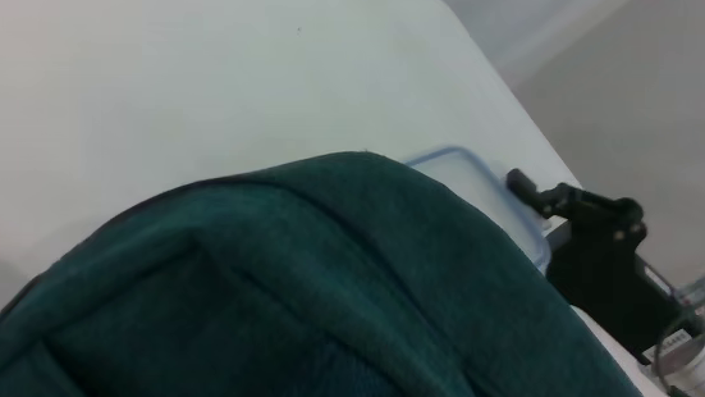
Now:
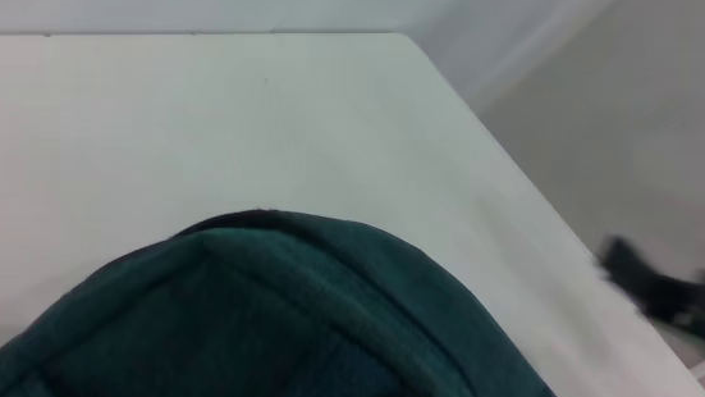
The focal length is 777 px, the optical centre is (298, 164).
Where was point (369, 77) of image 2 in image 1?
[400, 35]
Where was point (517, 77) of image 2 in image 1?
[549, 52]
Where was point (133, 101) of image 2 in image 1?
[171, 38]
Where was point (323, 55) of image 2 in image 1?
[356, 10]
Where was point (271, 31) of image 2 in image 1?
out of view
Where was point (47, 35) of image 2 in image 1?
out of view
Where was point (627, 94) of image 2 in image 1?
[659, 75]
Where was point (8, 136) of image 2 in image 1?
[52, 59]
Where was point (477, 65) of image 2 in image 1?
[509, 37]
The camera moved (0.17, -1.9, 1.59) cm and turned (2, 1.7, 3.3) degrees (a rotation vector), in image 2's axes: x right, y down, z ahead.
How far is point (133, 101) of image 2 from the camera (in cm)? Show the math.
Match in image 1: (171, 38)
Lens distortion: small
Without the rotation = (171, 38) rotated by (-2, -1.7, -3.3) degrees = (142, 73)
Shift in y = 73 - 101 = -28 px
Pixels from centre = 73 - 164 = -91 px
Depth = (focal length * move down - pixels from centre * move ahead) / shift = (777 * (-1.9) - (-91) * 1.59) / (-28) = (-1476.3 - (-144.69)) / (-28) = -1331.61 / (-28) = 47.6 cm
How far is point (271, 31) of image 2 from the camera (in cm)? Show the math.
Match in image 1: out of view, so can't triangulate
Depth ~ 65.1 cm
